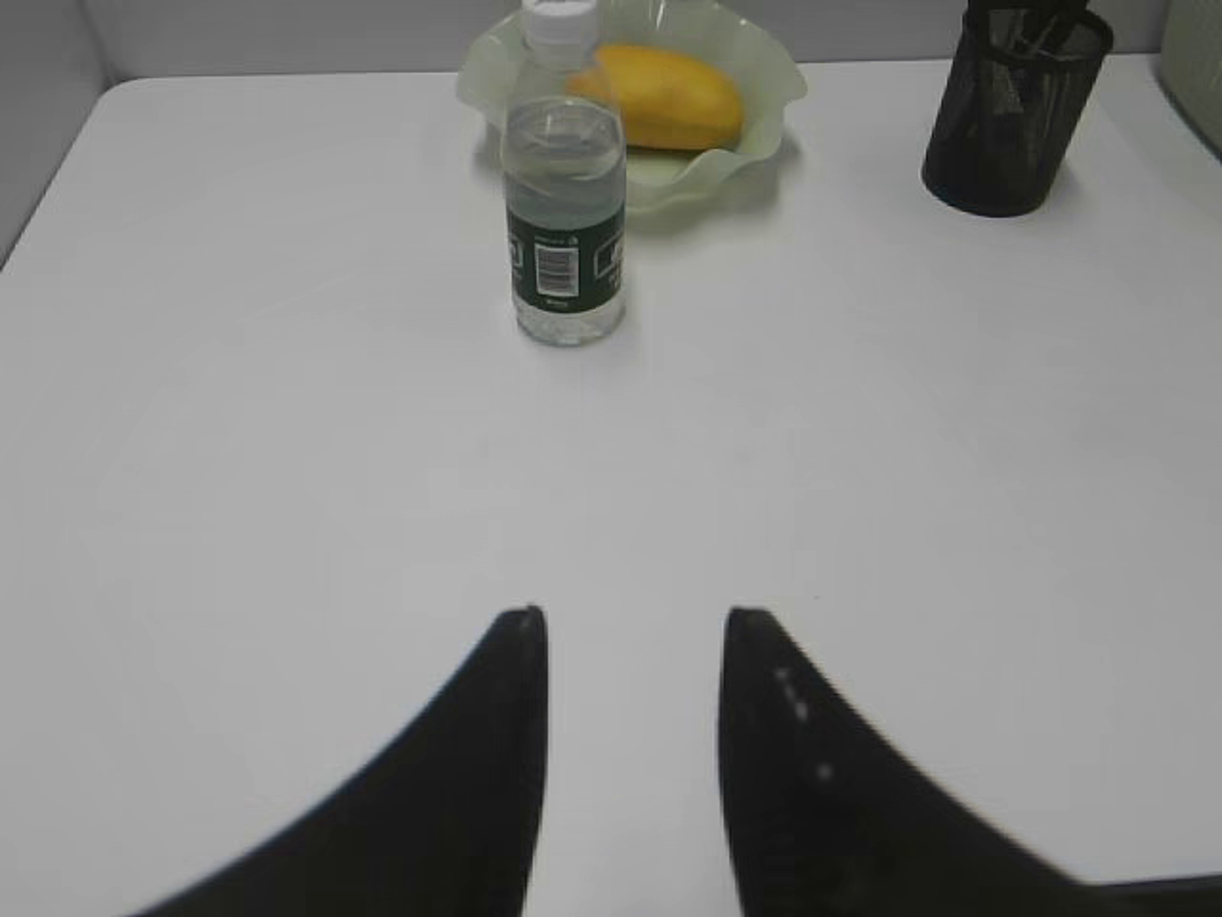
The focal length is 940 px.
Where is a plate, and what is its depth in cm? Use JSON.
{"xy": [753, 142], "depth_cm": 58.2}
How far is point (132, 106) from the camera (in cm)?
65.9
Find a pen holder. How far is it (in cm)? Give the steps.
Pixel: (1007, 106)
Edge pixels: (946, 84), (1076, 120)
Size in the image = sqrt((1076 - 946)**2 + (120 - 84)**2) = 135 px
Physical size ~ 7.4 cm
Depth = focal length * physical size / size in the image = 940 * 7.4 / 135 = 51.5 cm
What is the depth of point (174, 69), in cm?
68.3
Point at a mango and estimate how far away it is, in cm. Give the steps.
Pixel: (665, 102)
Edge pixels: (653, 150), (660, 51)
Size in the image = sqrt((660 - 653)**2 + (150 - 51)**2) = 99 px
Physical size ~ 6.0 cm
Depth = focal length * physical size / size in the image = 940 * 6.0 / 99 = 57.0 cm
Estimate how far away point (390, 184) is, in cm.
59.9
